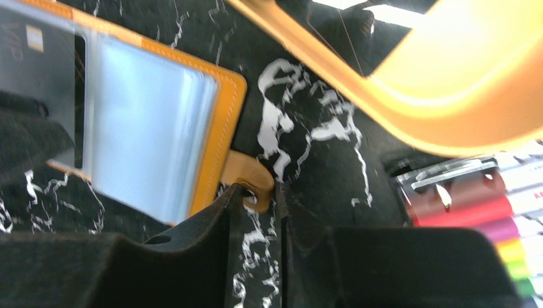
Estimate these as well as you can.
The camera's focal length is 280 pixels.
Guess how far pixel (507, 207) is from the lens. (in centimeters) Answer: about 12.5cm
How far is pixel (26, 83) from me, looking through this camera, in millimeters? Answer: about 160mm
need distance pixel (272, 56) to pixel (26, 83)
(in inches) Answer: about 5.7in
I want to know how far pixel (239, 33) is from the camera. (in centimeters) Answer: about 13.3cm
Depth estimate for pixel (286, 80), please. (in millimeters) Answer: about 137mm
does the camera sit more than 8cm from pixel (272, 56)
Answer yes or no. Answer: yes
